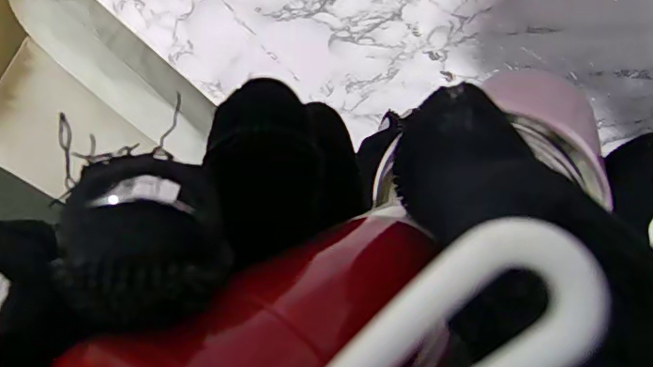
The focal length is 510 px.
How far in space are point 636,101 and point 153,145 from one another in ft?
1.870

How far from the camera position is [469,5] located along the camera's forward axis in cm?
33.4

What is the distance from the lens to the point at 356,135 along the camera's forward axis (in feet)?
1.808

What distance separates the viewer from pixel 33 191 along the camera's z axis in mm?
586

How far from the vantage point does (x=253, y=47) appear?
45.3 centimetres

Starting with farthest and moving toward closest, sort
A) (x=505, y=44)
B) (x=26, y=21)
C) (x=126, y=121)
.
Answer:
(x=126, y=121)
(x=26, y=21)
(x=505, y=44)

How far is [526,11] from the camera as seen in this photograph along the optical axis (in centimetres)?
32.6

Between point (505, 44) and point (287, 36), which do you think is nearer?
point (505, 44)

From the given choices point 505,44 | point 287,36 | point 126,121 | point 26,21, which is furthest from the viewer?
point 126,121

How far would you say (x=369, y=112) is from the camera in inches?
19.55

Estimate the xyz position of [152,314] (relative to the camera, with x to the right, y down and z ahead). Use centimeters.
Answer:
(-2.8, 2.1, 8.1)

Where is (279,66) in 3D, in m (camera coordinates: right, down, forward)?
(-0.045, -0.108, 0.468)

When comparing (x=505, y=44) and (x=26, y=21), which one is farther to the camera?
(x=26, y=21)

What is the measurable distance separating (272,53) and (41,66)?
1.031ft

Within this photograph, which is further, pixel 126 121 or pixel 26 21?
pixel 126 121

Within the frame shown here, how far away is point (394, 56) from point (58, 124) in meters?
0.430

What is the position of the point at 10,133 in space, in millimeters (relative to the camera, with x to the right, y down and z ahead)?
(-368, -57, 542)

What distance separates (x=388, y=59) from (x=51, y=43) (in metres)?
0.409

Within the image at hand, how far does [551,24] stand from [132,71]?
0.501m

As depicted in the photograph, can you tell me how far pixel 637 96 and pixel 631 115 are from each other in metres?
0.024

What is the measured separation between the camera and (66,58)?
0.578 m

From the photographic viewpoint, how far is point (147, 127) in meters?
0.696

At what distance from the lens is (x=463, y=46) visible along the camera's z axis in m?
0.371
